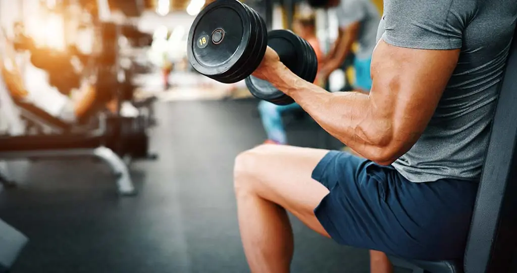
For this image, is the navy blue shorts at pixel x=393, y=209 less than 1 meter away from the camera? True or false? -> false
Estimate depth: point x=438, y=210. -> Maybe 1.750 meters.
